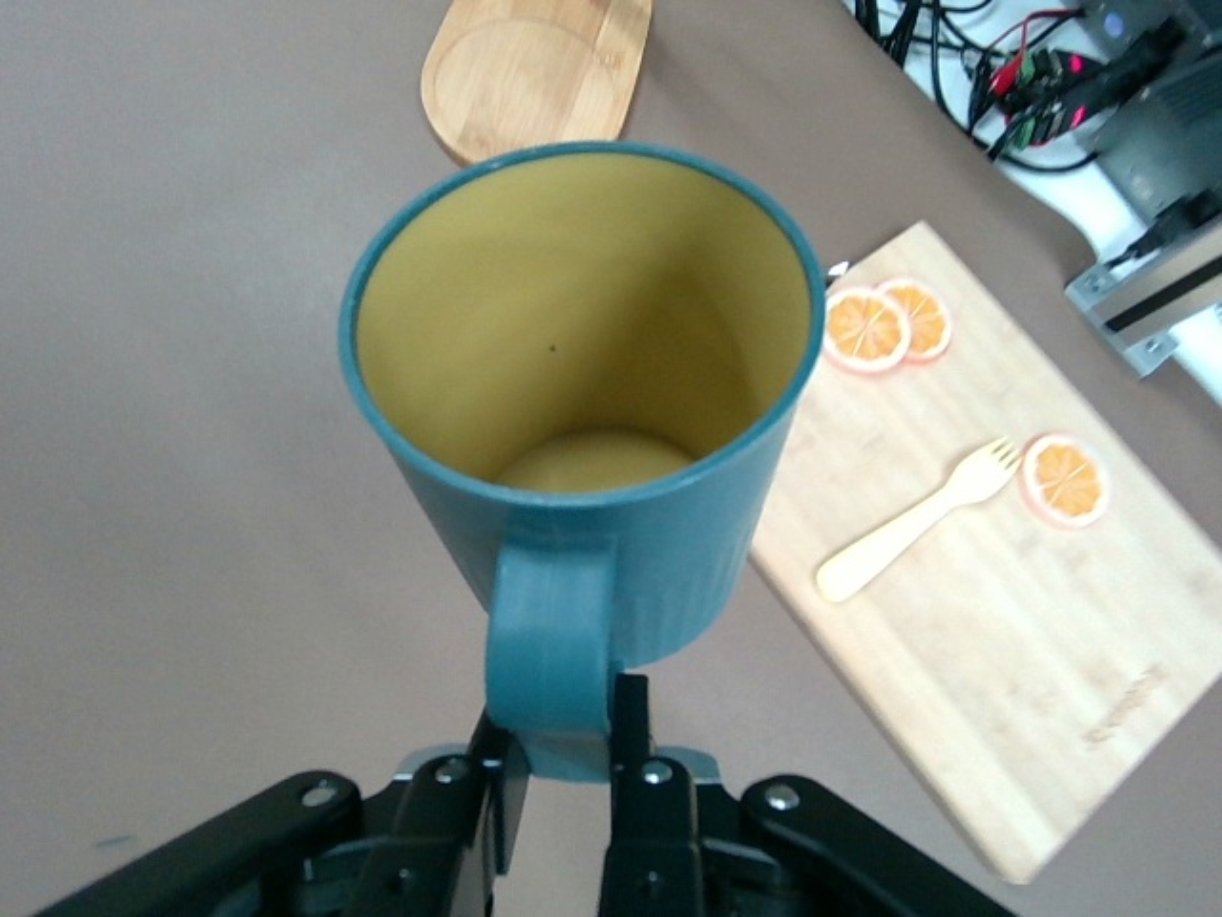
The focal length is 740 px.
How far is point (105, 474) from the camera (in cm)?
40.8
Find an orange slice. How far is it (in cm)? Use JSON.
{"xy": [867, 333], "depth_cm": 46.6}
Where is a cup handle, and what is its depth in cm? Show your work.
Location: (548, 677)
Edge pixels: (485, 657), (610, 660)
Size in the image = √((610 - 485)² + (660 - 657)²) = 125 px
Actual size ≈ 1.8 cm
Depth = focal length · actual size / size in the image = 740 · 1.8 / 125 = 10.7 cm
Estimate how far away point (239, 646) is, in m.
0.394
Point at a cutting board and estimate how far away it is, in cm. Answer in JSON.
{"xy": [1024, 654], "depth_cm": 43.3}
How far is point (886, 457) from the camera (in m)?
0.452
